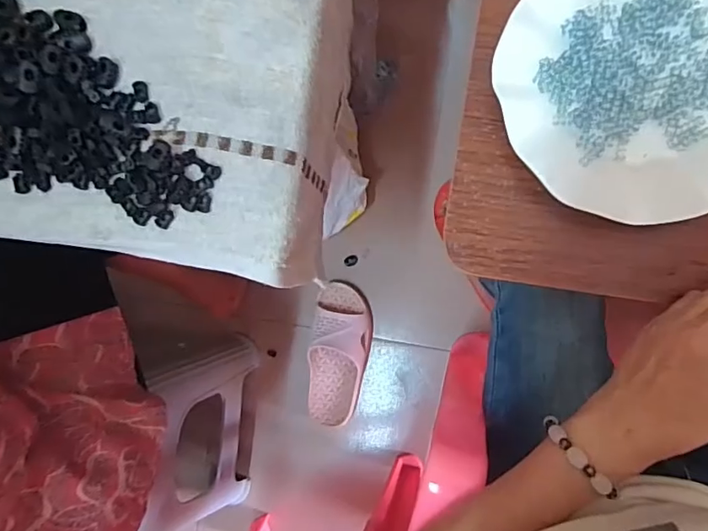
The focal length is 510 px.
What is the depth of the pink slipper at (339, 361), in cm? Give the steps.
Opposite edges: (350, 283), (326, 425)
Physical size across the line of sight ≈ 24.8 cm
Size in the image = sqrt((350 - 326)^2 + (425 - 283)^2) = 144 px
Distance from the camera = focal length * physical size / size in the image = 510 * 24.8 / 144 = 87.8 cm
